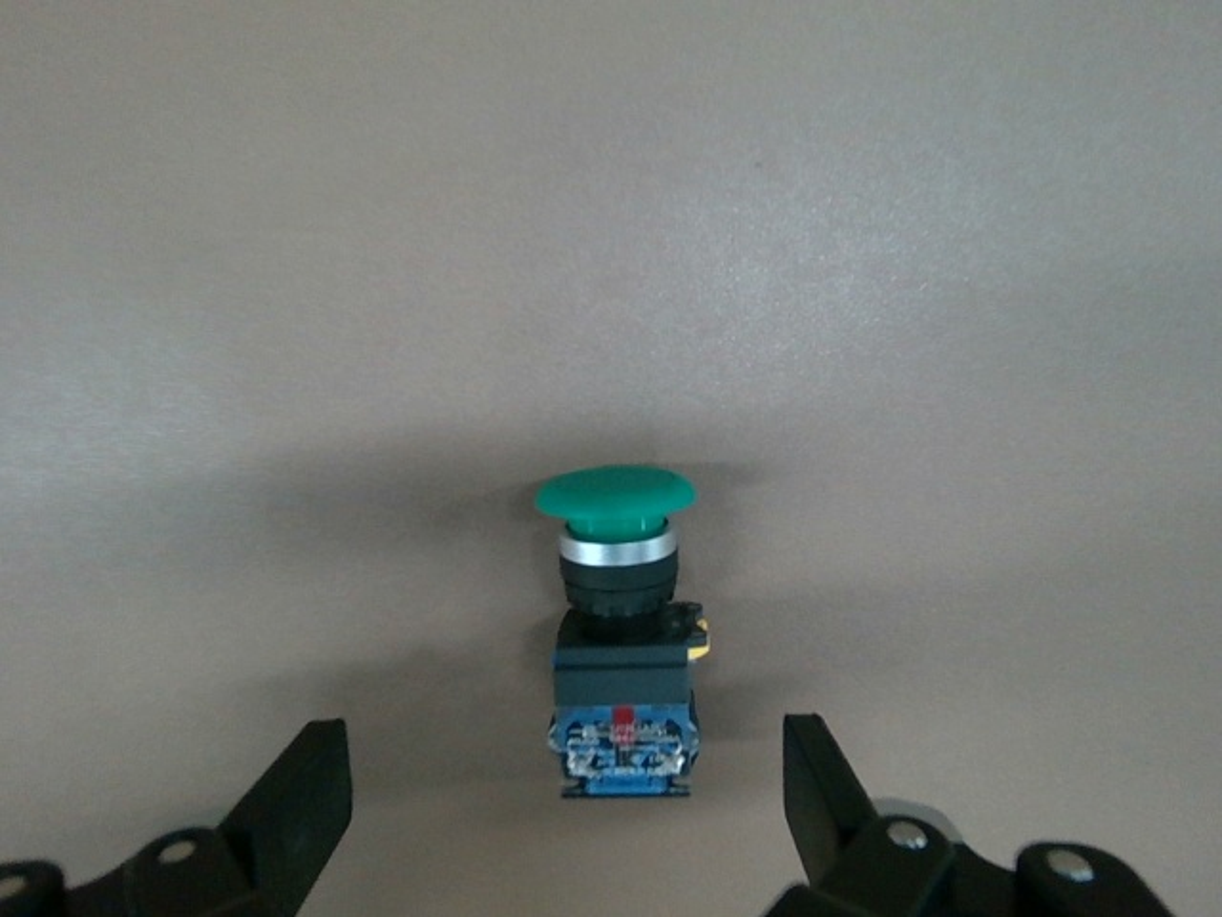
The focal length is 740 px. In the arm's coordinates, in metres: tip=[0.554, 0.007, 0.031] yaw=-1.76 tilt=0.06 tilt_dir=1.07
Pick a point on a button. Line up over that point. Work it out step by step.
Button: pixel (619, 648)
Where the gripper would land: (574, 698)
Gap right in the picture: about 0.011 m
Gap up in the picture: about 0.012 m
Picture right, in the arm's axes = (cos(yaw), sin(yaw)) = (cos(-1.76), sin(-1.76)) = (-0.188, -0.982)
Picture up, in the arm's axes = (-sin(yaw), cos(yaw)) = (0.982, -0.188)
Move = gap right * picture right + gap up * picture up = 0.011 * (-0.188, -0.982) + 0.012 * (0.982, -0.188) = (0.010, -0.013) m
New position = tip + move = (0.554, 0.007) + (0.010, -0.013) = (0.564, -0.006) m
Distance to move = sqrt(0.010^2 + (-0.013)^2) = 0.016 m
Lined up already (within 0.02 m)? 0.016 < 0.02, so yes
